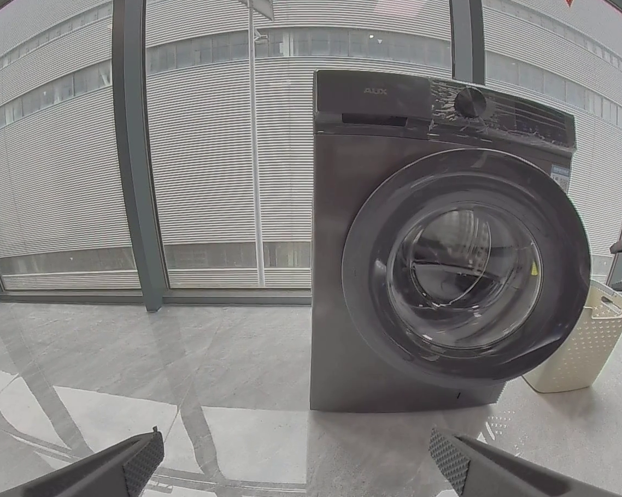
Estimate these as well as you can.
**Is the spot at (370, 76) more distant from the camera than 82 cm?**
nope

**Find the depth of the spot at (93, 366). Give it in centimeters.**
83.6 cm

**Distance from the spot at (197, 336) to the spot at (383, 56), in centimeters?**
142.9 cm

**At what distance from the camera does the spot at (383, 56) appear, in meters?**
1.109 m

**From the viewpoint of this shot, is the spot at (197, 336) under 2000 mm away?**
yep

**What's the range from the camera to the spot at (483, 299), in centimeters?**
61.3 cm

